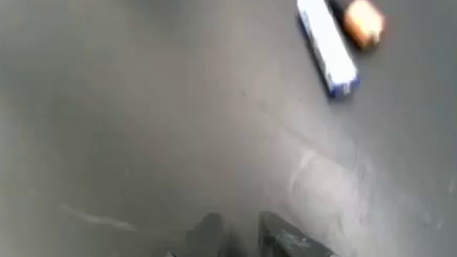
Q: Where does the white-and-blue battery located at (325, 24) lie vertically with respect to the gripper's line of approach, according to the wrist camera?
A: Up 2.5 inches
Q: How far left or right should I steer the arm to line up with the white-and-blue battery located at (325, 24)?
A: Right 1.3 inches
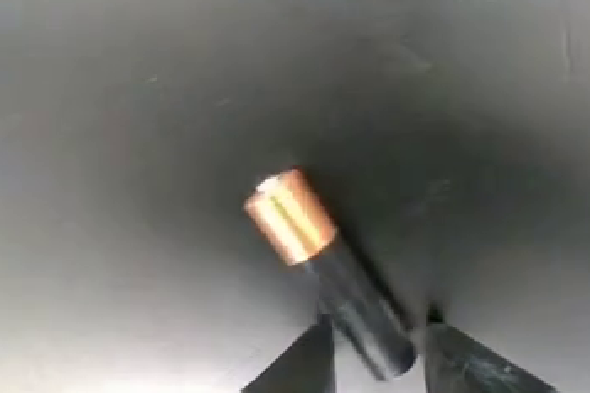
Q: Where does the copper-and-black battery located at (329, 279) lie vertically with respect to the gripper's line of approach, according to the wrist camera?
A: Up 0.6 inches
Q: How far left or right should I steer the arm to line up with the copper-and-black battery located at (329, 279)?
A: Left 0.4 inches
